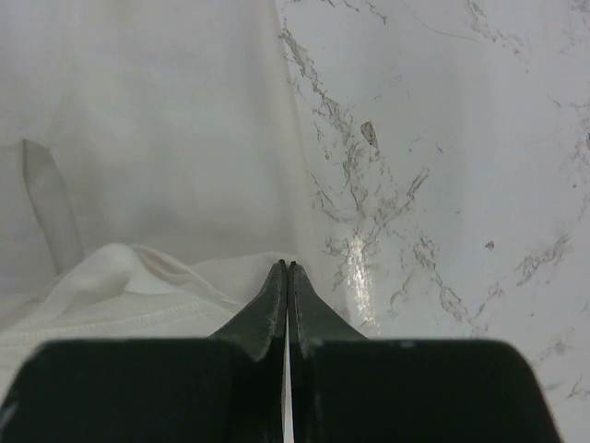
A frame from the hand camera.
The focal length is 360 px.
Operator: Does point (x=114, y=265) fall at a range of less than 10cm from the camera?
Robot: No
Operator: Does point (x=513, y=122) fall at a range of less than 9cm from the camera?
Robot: No
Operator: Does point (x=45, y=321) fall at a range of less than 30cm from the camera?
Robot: Yes
